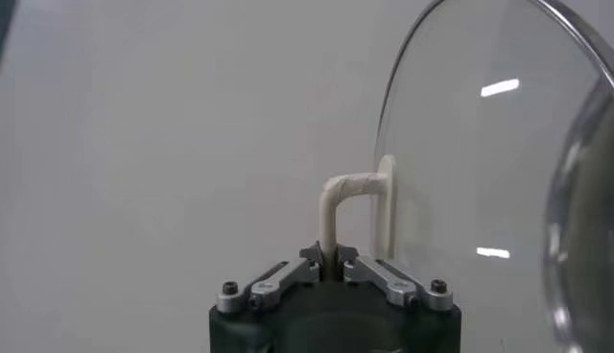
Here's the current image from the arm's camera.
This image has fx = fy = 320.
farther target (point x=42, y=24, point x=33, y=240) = point x=42, y=24
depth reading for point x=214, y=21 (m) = 0.634
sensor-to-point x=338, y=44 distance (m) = 0.583
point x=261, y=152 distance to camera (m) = 0.564
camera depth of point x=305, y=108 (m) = 0.569
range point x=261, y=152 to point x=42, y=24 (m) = 0.595
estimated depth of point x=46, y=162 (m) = 0.614
